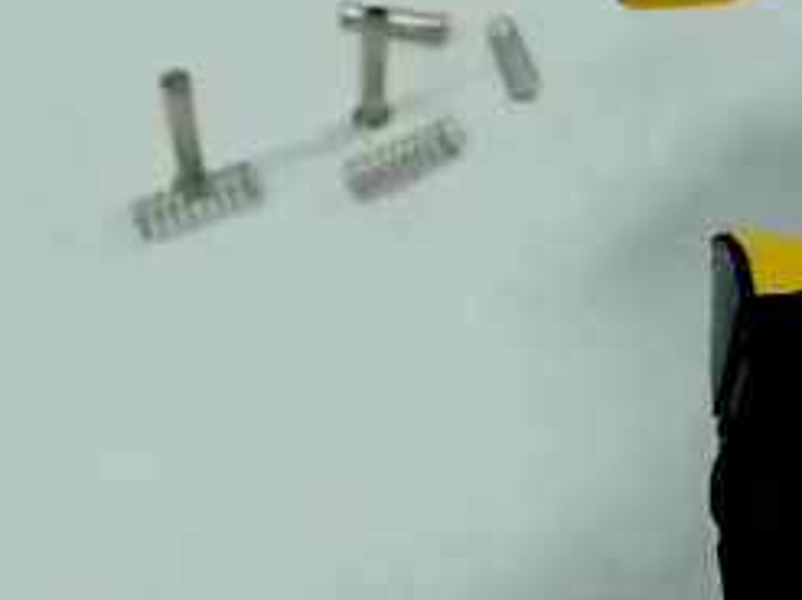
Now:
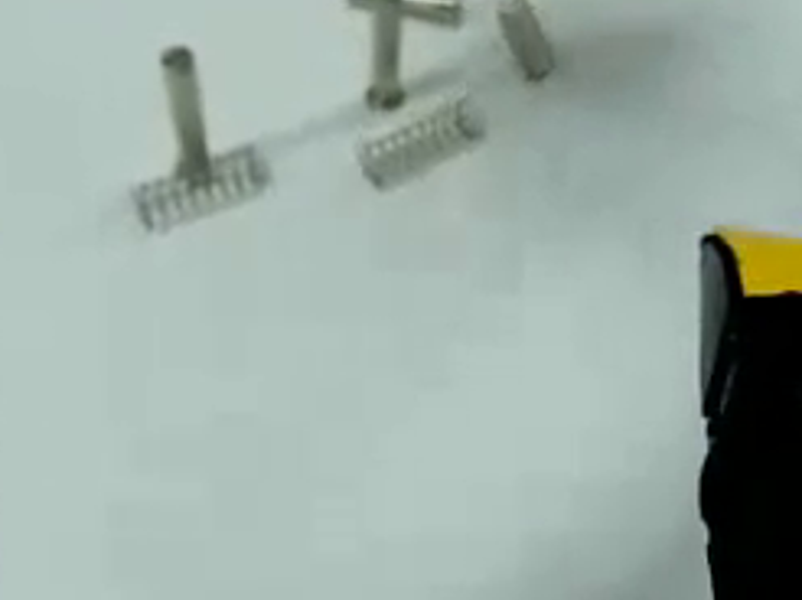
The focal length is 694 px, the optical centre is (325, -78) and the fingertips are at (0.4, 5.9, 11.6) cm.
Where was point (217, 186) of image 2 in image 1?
[212, 199]
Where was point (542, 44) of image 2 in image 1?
[527, 63]
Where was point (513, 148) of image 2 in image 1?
[496, 163]
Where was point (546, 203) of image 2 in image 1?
[531, 216]
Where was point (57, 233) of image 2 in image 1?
[56, 243]
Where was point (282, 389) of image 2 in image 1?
[272, 390]
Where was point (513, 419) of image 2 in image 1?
[495, 420]
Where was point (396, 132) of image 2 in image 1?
[380, 148]
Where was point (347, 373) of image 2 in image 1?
[334, 375]
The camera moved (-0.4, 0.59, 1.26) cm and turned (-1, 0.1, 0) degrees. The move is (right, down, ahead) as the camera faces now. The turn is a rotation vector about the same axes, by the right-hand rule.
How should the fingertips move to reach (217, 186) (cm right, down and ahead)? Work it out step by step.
Match in image 1: (212, 199)
Lens distortion: too large to triangulate
Estimated depth ≈ 24.7 cm
Right of the camera ≈ -4.1 cm
Down from the camera ≈ 10.0 cm
Offset = (right, down, depth) - fingertips = (-4.1, 10.0, 24.7) - (0.4, 5.9, 11.6) = (-4.5, 4.1, 13.1) cm
Between the fingers? no
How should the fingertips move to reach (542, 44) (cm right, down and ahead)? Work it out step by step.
Match in image 1: (527, 63)
Lens distortion: small
Corrected for the turn = (527, 63) rotated by (1, -0.1, 0) degrees = (525, 50)
Shift in x = 525 - 542 = -17 px
Pixels from centre = 525 - 325 = 200 px
Depth = (focal length × move right - pixels from centre × move ahead) / shift = (694 × (-0.4) - 200 × 1.26) / (-17) = (-277.6 - 252) / (-17) = -529.6 / (-17) = 31.2 cm
Right of the camera ≈ 10.2 cm
Down from the camera ≈ 5.7 cm
Offset = (right, down, depth) - fingertips = (10.2, 5.7, 31.2) - (0.4, 5.9, 11.6) = (9.8, -0.2, 19.6) cm
Between the fingers? no
